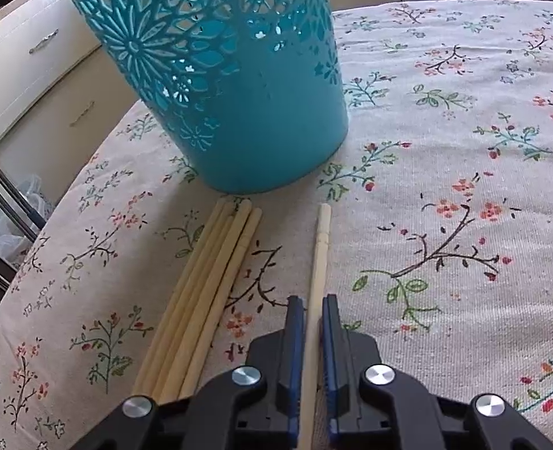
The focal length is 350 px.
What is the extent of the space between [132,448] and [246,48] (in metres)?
0.14

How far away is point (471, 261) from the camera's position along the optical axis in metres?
0.12

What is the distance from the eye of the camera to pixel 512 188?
0.13 metres

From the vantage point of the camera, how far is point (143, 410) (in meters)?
0.07

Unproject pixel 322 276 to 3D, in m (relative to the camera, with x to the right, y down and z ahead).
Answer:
(0.018, 0.020, 0.139)

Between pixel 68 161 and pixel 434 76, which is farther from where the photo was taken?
pixel 68 161

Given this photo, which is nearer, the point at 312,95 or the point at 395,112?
the point at 312,95

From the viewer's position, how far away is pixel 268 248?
0.16 m

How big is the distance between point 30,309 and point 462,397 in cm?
25.0

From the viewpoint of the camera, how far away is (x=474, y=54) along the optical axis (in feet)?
0.69

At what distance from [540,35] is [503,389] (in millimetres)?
289

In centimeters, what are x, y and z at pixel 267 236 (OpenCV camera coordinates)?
(-0.4, 0.5, 16.5)

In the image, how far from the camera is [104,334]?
15.9 centimetres

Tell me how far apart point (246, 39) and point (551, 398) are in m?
0.17

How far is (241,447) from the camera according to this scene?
0.07 metres

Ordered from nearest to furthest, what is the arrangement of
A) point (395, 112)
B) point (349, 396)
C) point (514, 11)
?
1. point (349, 396)
2. point (395, 112)
3. point (514, 11)

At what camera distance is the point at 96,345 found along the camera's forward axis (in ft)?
0.51
